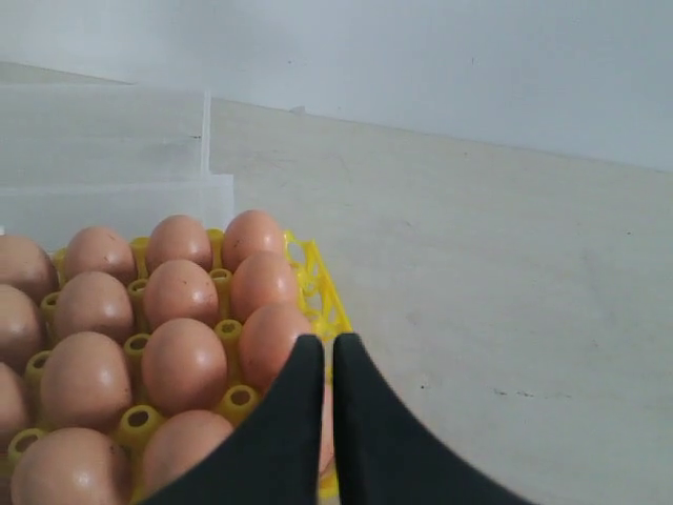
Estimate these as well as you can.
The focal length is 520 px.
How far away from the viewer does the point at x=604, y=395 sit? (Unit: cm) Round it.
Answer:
35
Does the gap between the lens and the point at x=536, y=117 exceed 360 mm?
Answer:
yes
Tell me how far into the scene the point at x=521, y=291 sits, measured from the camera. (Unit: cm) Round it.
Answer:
43
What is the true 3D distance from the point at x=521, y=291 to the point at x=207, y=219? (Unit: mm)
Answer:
261
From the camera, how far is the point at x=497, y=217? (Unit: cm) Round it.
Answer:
52
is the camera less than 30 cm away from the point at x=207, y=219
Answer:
no
